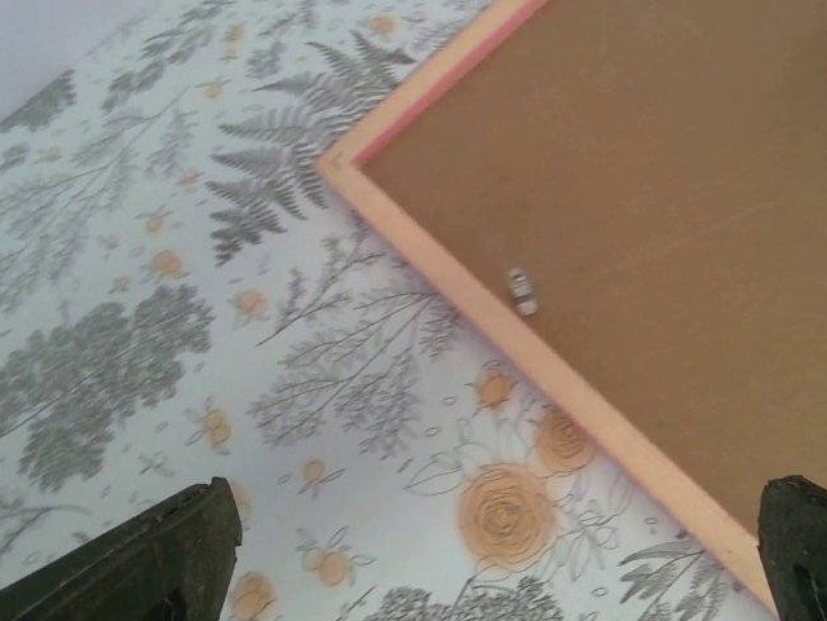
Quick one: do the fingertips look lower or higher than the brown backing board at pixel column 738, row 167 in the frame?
lower
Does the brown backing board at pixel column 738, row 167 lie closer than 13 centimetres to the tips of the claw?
no
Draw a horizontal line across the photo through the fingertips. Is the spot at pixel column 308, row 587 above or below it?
below
